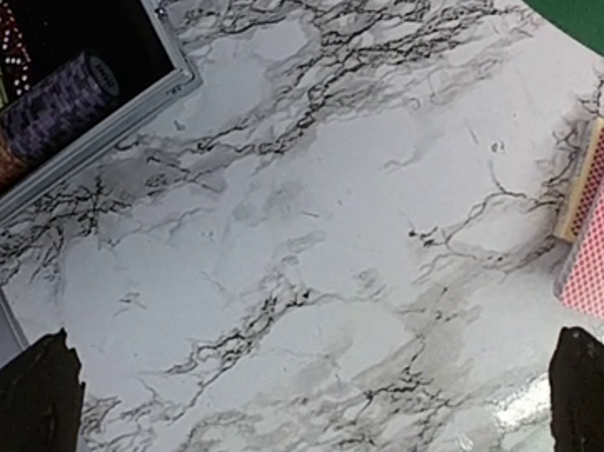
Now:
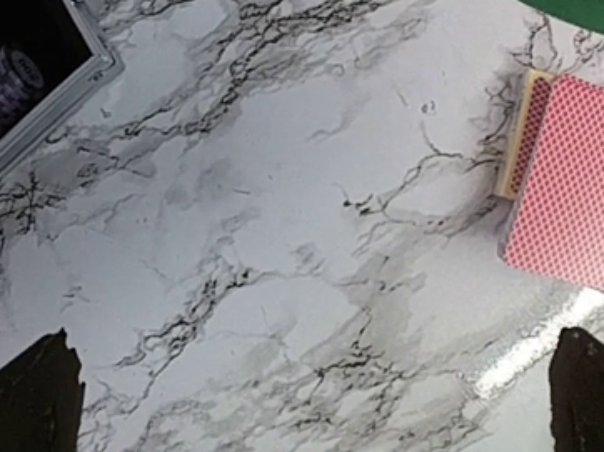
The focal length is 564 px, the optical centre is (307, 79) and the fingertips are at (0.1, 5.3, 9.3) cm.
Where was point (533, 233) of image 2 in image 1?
[590, 275]
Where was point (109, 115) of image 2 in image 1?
[182, 128]
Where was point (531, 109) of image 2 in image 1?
[596, 156]
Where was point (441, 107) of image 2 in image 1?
[510, 147]
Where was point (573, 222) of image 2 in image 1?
out of view
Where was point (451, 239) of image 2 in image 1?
[508, 275]
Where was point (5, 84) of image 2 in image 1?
[83, 89]
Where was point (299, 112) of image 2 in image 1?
[373, 141]
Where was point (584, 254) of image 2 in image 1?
out of view
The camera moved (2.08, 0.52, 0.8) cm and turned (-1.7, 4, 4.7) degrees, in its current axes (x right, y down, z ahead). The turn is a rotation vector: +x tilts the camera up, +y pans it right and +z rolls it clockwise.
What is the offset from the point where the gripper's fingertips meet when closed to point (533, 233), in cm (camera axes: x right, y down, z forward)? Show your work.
In image 1: (590, 275)
Lens distortion: too large to triangulate
Depth by eye ≈ 23.5 cm
Right of the camera ≈ 10.3 cm
Down from the camera ≈ 7.0 cm
Offset = (right, down, depth) - fingertips = (10.3, 7.0, 23.5) - (0.1, 5.3, 9.3) = (10.2, 1.7, 14.2) cm
Between the fingers? no
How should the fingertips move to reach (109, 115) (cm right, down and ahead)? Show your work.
In image 1: (182, 128)
Lens distortion: too large to triangulate
Depth by eye ≈ 31.0 cm
Right of the camera ≈ -11.4 cm
Down from the camera ≈ 2.1 cm
Offset = (right, down, depth) - fingertips = (-11.4, 2.1, 31.0) - (0.1, 5.3, 9.3) = (-11.5, -3.2, 21.7) cm
Between the fingers? no
